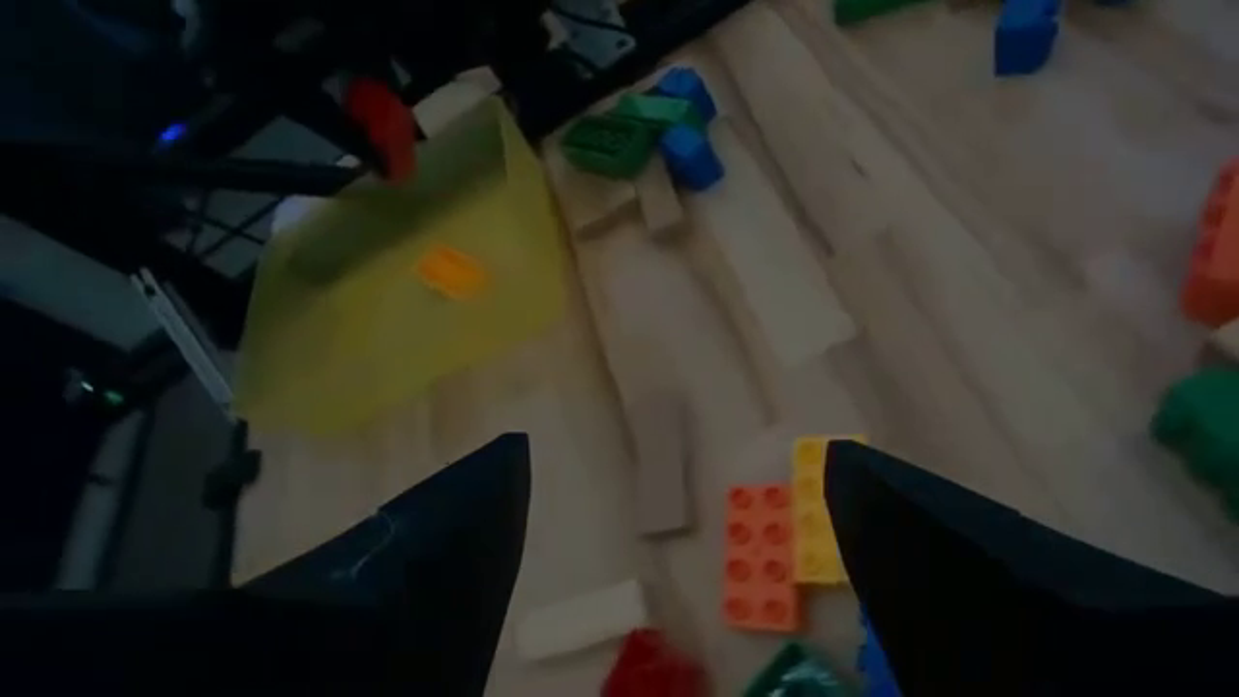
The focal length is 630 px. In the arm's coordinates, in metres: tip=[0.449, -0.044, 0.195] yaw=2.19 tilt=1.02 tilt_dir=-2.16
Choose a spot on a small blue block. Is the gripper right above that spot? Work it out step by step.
Small blue block: pixel (694, 165)
Where the gripper would land: (896, 624)
Offset right in the picture ≈ -0.059 m
Offset up in the picture ≈ 0.274 m
Picture right, in the arm's axes = (cos(yaw), sin(yaw)) = (cos(2.19), sin(2.19)) = (-0.580, 0.814)
Picture up, in the arm's axes = (-sin(yaw), cos(yaw)) = (-0.814, -0.580)
Move = offset right * picture right + offset up * picture up = -0.059 * (-0.580, 0.814) + 0.274 * (-0.814, -0.580) = (-0.189, -0.207) m
New position = tip + move = (0.449, -0.044) + (-0.189, -0.207) = (0.260, -0.251) m
Length of the move = sqrt((-0.189)^2 + (-0.207)^2) = 0.280 m
Lined up (within 0.02 m)? 0.280 >= 0.02, so no
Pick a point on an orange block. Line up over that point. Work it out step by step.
Orange block: pixel (759, 583)
Where the gripper would land: (896, 624)
Offset right in the picture ≈ -0.049 m
Offset up in the picture ≈ 0.018 m
Picture right, in the arm's axes = (cos(yaw), sin(yaw)) = (cos(2.19), sin(2.19)) = (-0.580, 0.814)
Picture up, in the arm's axes = (-sin(yaw), cos(yaw)) = (-0.814, -0.580)
Move = offset right * picture right + offset up * picture up = -0.049 * (-0.580, 0.814) + 0.018 * (-0.814, -0.580) = (0.014, -0.050) m
New position = tip + move = (0.449, -0.044) + (0.014, -0.050) = (0.463, -0.094) m
Length of the move = sqrt(0.014^2 + (-0.050)^2) = 0.052 m
Lined up already (within 0.02 m)? 0.052 >= 0.02, so no
